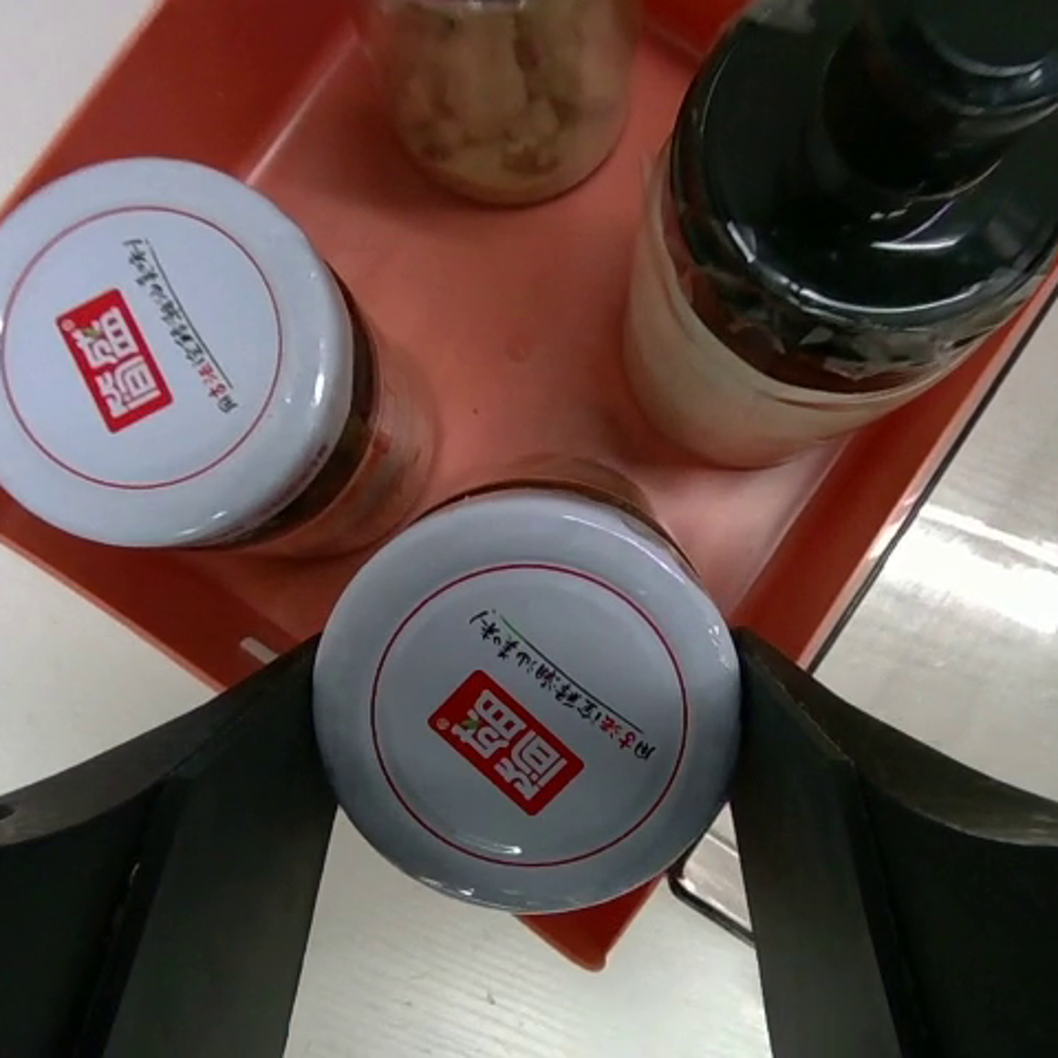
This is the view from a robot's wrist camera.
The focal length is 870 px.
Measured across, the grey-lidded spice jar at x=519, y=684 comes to 5.8 centimeters.
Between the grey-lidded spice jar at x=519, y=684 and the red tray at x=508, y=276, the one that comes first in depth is the grey-lidded spice jar.
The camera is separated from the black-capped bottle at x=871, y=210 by 11.2 centimeters.
